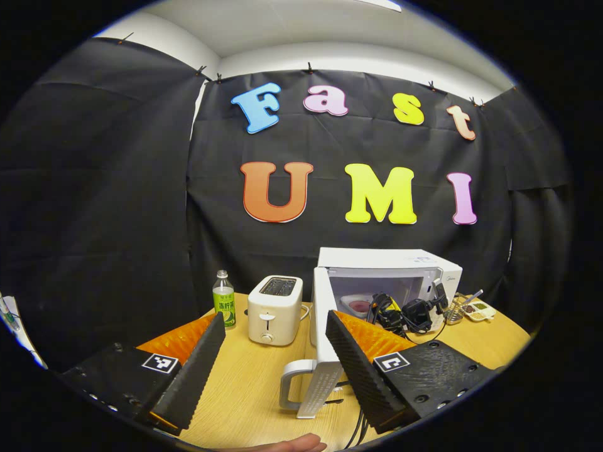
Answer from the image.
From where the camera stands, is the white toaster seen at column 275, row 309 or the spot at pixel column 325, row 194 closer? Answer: the white toaster seen at column 275, row 309
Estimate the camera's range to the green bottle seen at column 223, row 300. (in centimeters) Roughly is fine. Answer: 46 centimeters
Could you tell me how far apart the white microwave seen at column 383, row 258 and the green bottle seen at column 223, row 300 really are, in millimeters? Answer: 453 millimeters
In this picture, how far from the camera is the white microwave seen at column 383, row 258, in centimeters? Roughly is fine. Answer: 53 centimeters
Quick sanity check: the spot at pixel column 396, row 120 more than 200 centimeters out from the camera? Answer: no
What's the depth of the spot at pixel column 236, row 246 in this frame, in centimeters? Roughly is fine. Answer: 79 centimeters
